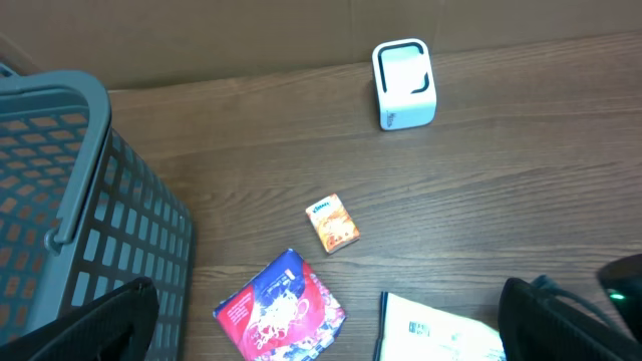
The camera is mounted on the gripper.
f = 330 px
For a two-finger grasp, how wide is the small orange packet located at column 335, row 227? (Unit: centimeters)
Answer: Approx. 5.2 cm
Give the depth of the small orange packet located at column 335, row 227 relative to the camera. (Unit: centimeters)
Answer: Approx. 47.0 cm
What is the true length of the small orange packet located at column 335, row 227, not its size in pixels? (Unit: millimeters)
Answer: Approx. 75 mm
